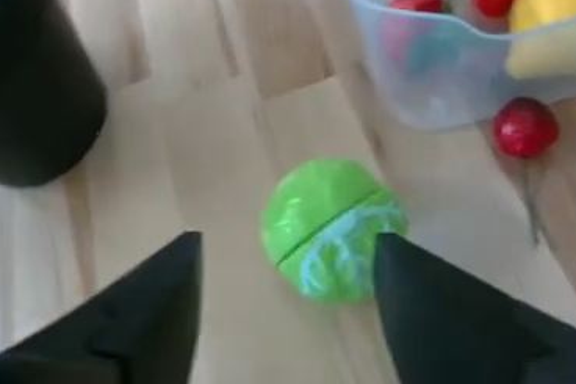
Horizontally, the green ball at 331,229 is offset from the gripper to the right.
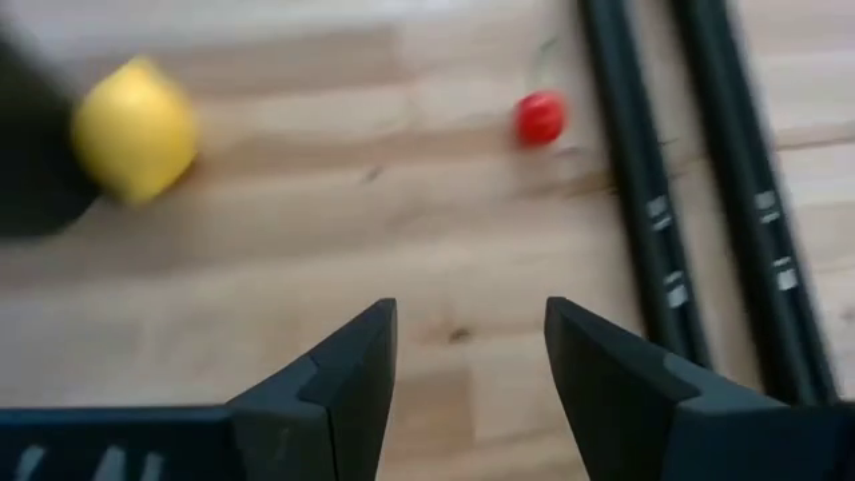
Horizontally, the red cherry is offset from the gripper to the right.
